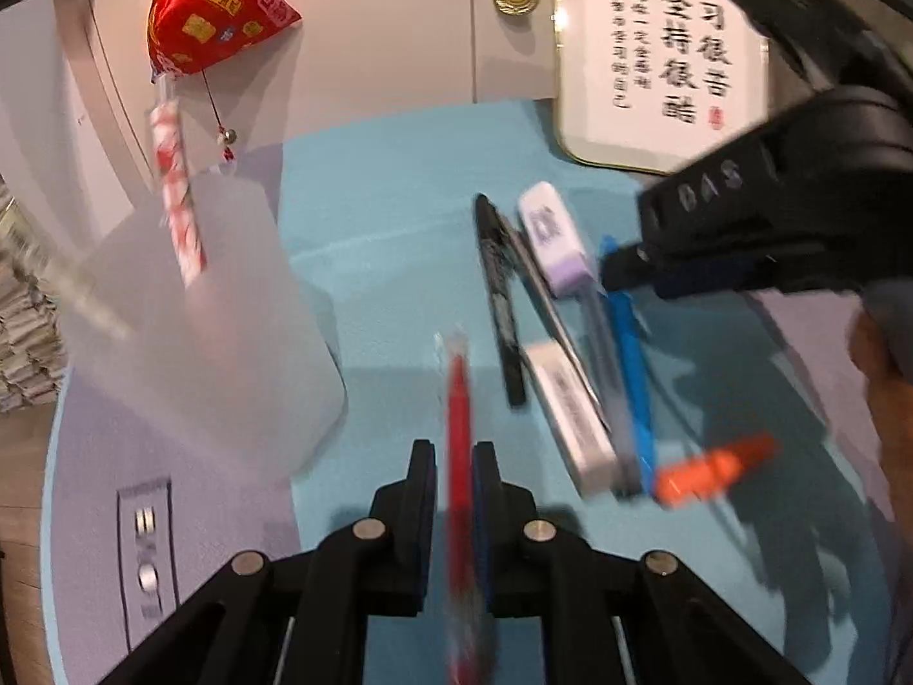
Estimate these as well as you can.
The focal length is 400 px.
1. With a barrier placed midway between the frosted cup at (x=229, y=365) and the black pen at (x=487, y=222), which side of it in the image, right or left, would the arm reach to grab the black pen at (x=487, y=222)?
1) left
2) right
2
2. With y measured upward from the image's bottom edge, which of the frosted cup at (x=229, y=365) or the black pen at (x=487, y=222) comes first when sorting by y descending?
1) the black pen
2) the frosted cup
1
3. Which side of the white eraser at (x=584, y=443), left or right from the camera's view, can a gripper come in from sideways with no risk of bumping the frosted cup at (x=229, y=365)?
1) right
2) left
1
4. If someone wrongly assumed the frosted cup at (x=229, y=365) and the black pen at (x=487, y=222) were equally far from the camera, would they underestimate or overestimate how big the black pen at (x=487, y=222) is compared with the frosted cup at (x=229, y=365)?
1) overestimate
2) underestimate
2
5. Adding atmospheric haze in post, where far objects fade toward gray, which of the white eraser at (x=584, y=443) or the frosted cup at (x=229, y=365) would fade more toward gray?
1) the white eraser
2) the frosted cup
1
